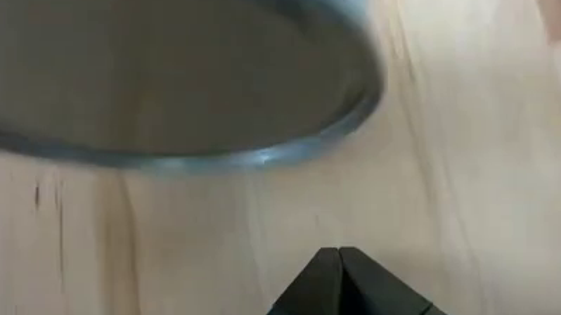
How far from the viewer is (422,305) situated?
72mm

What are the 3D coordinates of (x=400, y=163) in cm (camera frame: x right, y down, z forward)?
(3.2, 0.2, 12.1)

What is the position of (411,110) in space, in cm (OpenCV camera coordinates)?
(3.6, -1.3, 12.4)

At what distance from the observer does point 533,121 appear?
0.12m

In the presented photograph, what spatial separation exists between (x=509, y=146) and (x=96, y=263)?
11.4cm

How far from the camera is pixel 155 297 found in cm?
11.6

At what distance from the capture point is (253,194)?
12.2cm

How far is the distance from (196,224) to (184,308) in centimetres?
2.2

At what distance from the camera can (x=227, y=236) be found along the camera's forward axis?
0.391 feet

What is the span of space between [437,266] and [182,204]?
6.9 centimetres

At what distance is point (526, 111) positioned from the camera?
122 millimetres

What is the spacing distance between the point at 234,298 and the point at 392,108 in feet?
0.22

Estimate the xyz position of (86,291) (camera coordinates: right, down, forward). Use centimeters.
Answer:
(-5.0, 3.5, 11.8)

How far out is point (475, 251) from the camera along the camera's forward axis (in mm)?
113

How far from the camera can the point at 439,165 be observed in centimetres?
12.0

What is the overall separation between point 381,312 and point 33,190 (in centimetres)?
10.2

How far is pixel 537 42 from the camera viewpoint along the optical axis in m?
0.13

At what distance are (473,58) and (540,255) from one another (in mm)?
56
